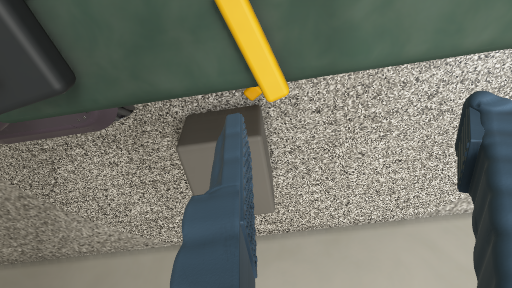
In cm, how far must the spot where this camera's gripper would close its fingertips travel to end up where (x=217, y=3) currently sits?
13.5

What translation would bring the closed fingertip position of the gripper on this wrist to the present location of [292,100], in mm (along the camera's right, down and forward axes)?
(137, -153, 964)

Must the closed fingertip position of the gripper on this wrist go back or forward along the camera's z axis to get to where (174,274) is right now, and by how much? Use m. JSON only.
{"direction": "back", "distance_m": 0.102}

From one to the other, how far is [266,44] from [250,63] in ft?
0.074

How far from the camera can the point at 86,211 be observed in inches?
58.34

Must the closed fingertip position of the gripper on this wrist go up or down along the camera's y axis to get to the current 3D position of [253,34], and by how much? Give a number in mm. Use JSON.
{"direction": "up", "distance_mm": 92}

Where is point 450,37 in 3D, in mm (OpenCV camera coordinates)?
(184, -101, 306)

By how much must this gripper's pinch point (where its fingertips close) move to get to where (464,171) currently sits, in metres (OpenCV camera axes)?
(0.102, 0.017, -0.053)

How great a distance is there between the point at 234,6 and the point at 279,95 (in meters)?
0.093

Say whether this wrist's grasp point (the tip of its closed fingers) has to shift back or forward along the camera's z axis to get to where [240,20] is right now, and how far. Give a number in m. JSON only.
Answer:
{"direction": "forward", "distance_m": 0.074}

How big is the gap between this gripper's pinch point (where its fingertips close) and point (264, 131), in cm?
96.9

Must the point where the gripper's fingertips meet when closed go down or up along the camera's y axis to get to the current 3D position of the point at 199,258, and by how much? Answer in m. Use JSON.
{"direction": "down", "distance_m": 0.042}

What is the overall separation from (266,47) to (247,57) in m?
0.020

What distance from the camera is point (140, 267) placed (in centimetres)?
154.9

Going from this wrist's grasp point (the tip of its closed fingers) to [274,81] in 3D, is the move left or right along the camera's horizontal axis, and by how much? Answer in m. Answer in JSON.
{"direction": "right", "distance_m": 0.023}

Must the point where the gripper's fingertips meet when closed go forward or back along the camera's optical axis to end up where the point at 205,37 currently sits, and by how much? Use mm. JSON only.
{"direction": "forward", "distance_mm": 100}

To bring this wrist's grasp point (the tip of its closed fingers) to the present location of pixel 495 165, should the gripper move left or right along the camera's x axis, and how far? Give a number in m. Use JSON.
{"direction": "right", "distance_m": 0.097}

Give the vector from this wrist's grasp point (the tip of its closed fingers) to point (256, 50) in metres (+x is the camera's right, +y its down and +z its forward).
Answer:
(0.006, -0.080, 0.090)

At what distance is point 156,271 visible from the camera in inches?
59.68

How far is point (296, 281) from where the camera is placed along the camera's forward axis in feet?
4.479
